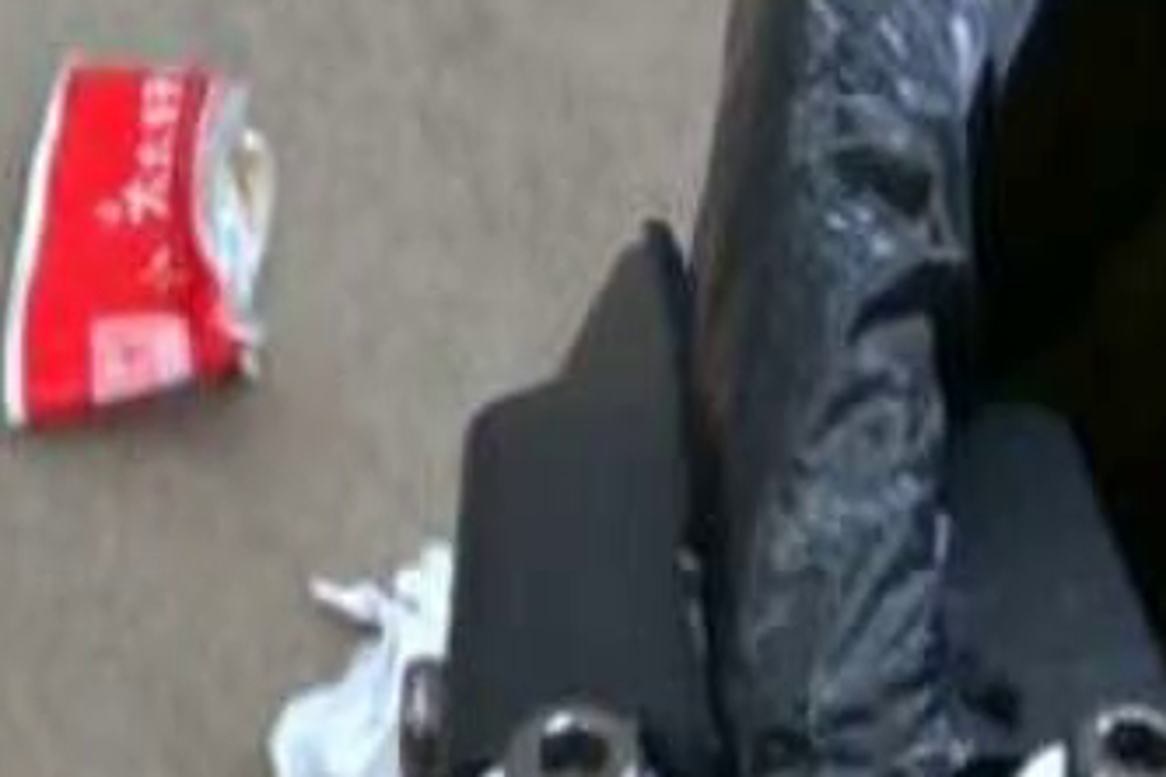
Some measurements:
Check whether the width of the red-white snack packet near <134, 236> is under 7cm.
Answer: no
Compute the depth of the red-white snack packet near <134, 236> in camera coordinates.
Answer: Around 68.2cm.
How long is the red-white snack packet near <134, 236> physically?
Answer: Somewhere around 14.4cm.
